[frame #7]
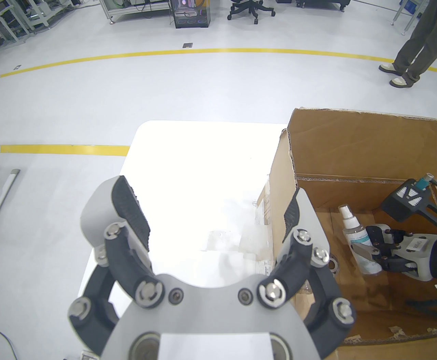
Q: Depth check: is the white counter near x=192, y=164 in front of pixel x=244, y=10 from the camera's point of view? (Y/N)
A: Y
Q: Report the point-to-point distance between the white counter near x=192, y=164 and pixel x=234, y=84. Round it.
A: 57 in
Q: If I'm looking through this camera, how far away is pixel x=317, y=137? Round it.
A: 9 in
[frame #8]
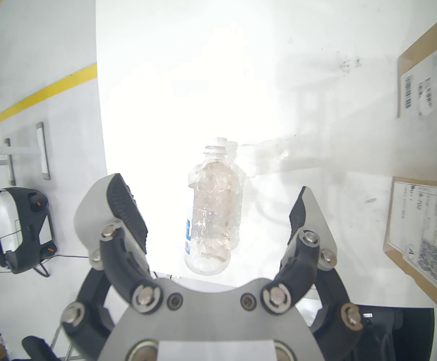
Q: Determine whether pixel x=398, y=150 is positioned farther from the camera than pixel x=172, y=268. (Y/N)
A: N
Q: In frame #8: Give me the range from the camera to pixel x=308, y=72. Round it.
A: 8 in
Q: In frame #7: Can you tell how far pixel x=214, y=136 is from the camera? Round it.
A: 21 in
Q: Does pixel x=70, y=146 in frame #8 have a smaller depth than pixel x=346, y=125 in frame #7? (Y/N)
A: N
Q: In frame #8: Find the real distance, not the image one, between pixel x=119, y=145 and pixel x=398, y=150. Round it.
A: 16 in
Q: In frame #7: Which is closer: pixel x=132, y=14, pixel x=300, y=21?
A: pixel x=300, y=21
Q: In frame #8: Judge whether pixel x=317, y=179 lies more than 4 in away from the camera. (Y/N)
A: Y
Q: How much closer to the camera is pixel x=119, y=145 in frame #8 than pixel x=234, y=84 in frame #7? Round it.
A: 50 in
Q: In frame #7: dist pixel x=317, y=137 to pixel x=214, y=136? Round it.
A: 14 in
